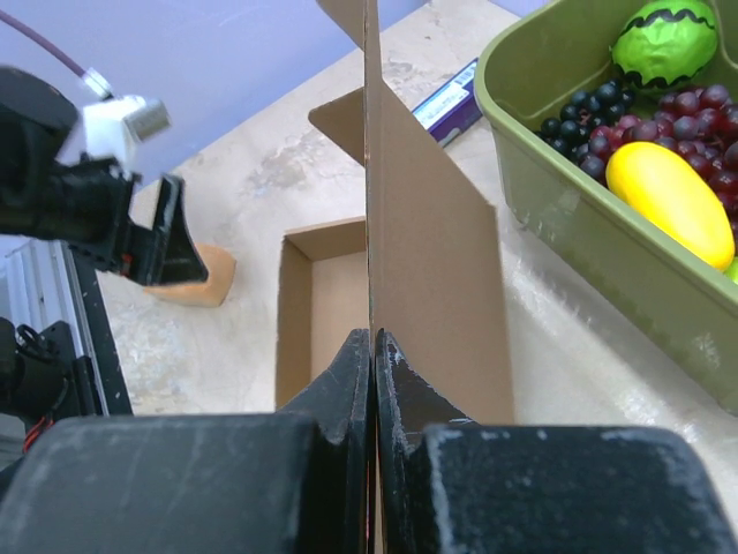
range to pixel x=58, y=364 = 540 mm
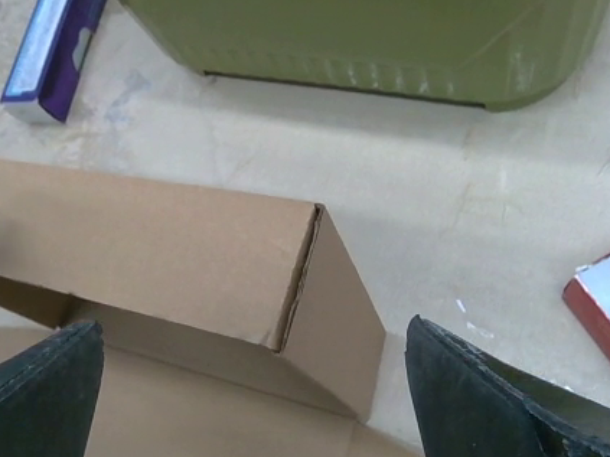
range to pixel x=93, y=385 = 136 mm
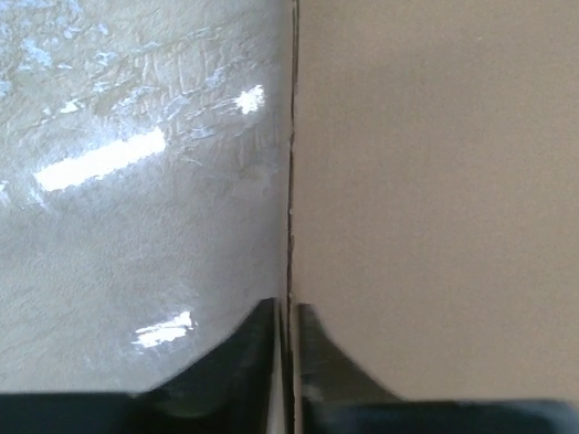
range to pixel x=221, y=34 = 150 mm
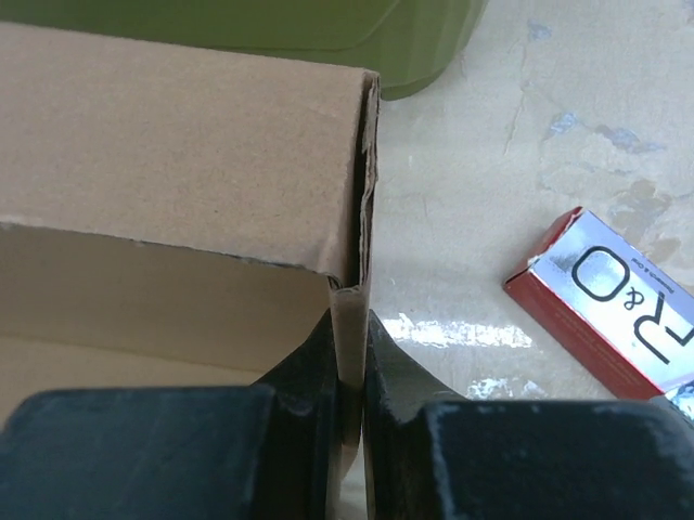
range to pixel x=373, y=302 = 245 mm
